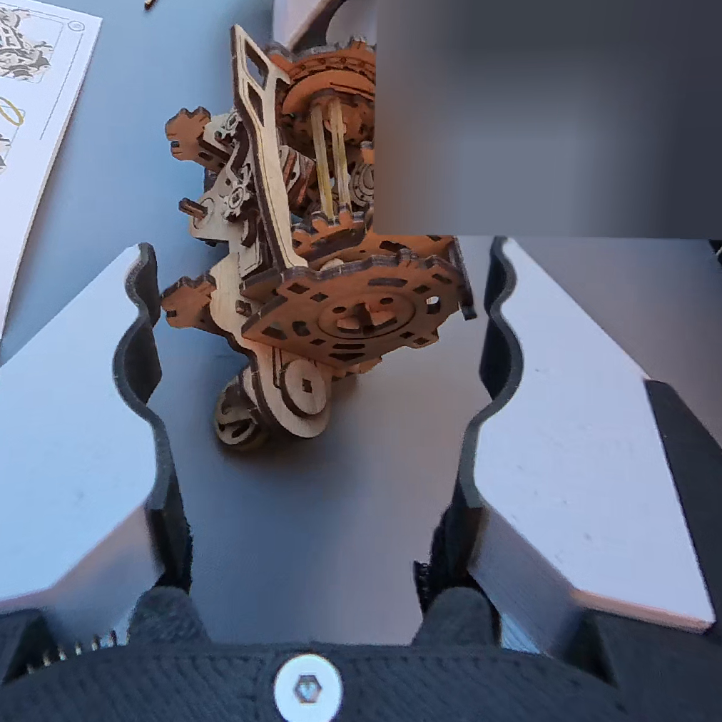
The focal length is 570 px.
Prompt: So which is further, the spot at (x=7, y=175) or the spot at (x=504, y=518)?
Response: the spot at (x=7, y=175)

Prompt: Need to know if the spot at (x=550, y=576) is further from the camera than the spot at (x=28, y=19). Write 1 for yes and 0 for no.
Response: 0

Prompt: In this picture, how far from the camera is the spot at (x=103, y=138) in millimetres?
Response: roughly 194 mm

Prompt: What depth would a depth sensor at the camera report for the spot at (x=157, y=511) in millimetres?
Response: roughly 72 mm

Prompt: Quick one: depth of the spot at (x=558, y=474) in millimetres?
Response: roughly 78 mm

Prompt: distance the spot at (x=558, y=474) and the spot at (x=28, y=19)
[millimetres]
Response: roughly 251 mm

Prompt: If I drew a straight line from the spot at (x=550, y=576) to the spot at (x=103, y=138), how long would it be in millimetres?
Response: roughly 200 mm

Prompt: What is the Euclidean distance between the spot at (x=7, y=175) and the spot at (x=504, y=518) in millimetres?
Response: roughly 179 mm

